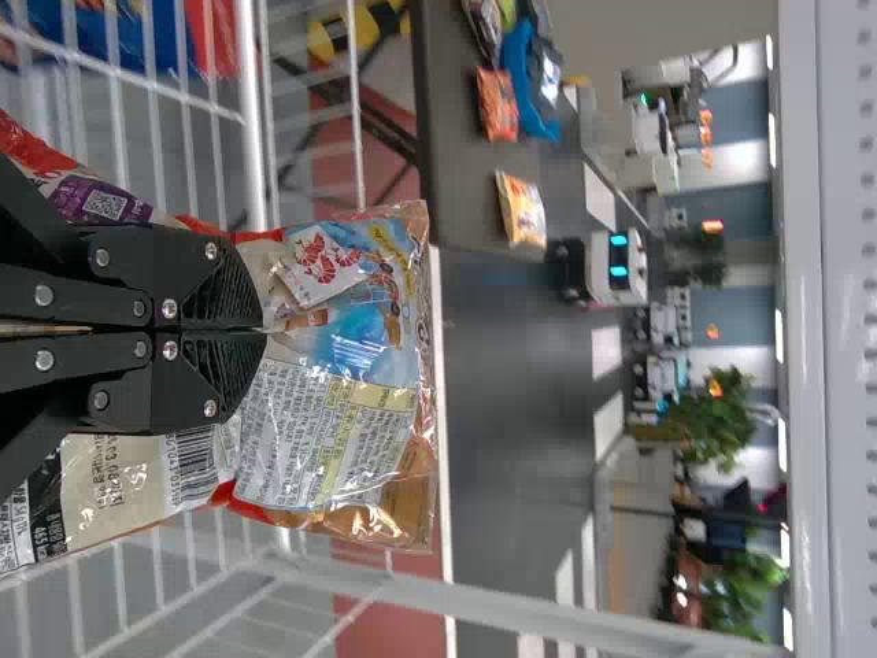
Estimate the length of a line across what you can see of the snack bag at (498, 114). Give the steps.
Physical span: about 15.8 cm
Endpoints: (495, 71), (501, 140)
Span in the image = sqrt((501 - 495)^2 + (140 - 71)^2) = 69 px
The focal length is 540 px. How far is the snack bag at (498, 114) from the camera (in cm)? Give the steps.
Distance = focal length * physical span / span in the image = 540 * 15.8 / 69 = 123.7 cm
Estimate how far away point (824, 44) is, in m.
0.244
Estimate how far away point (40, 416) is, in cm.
10.6
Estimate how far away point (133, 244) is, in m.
0.116
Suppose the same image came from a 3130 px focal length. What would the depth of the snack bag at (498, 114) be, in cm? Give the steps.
Distance = focal length * physical span / span in the image = 3130 * 15.8 / 69 = 716.7 cm
